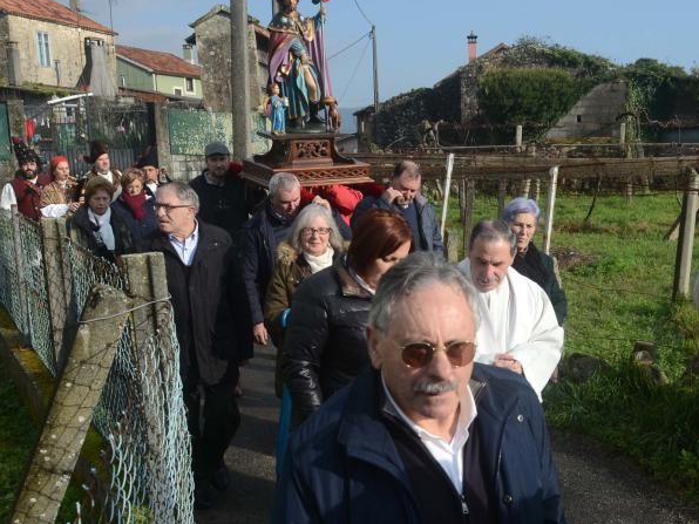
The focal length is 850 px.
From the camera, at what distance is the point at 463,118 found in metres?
36.2

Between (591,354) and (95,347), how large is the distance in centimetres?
543

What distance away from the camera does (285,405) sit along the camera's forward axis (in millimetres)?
3657

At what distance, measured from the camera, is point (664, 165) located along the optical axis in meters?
8.82

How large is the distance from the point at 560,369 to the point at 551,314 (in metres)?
2.85

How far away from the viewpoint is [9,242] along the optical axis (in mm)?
7493

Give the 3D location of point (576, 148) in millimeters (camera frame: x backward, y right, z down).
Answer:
(-25457, 6919, -3483)

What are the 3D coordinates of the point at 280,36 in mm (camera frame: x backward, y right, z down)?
(-8500, -658, -2199)

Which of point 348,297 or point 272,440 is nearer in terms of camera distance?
point 348,297

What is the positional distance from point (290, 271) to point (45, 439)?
3016mm

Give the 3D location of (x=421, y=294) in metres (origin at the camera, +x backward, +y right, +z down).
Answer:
(-2.11, 0.18, 0.08)

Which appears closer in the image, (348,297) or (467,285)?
(467,285)

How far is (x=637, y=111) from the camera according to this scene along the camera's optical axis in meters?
33.7

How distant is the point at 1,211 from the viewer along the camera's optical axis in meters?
7.88

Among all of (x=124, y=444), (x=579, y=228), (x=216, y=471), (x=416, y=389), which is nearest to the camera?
(x=416, y=389)

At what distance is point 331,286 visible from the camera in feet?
11.3

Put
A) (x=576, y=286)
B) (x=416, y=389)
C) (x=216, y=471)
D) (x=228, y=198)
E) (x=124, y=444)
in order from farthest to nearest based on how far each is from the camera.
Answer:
(x=576, y=286), (x=228, y=198), (x=216, y=471), (x=124, y=444), (x=416, y=389)

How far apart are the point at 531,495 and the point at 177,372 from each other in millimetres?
1797

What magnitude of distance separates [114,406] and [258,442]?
64.5 inches

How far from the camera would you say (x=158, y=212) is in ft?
15.7

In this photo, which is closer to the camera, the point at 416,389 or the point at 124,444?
the point at 416,389

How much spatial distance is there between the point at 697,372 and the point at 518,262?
1.76m

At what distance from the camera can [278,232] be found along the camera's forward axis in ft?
18.5
